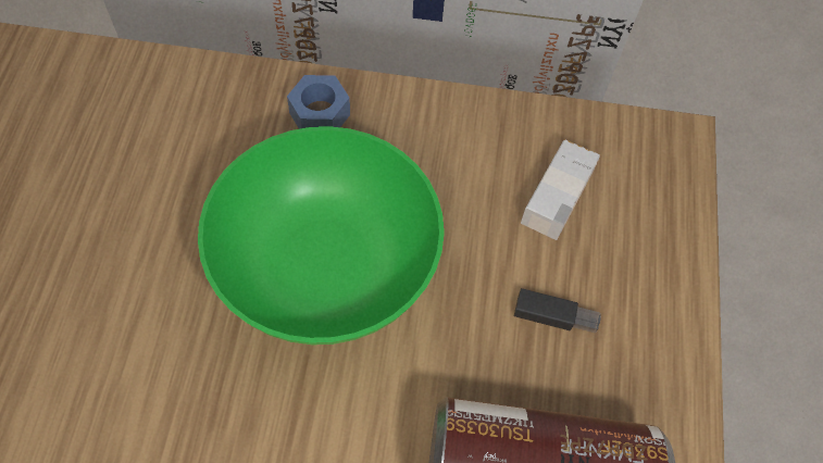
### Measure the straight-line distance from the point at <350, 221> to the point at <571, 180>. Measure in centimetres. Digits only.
15

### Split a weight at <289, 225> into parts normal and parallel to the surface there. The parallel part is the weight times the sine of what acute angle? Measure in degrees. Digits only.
6

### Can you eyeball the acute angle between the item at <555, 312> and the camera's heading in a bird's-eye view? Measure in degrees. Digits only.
80

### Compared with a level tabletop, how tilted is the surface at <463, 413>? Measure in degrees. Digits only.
35

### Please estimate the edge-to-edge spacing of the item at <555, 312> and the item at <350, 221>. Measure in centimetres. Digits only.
6

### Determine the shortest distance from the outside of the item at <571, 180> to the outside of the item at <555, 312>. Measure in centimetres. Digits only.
5

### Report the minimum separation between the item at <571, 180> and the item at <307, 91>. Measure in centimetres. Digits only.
15

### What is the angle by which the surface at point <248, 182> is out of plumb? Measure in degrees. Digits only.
27

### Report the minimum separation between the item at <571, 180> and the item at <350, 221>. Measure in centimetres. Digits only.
6

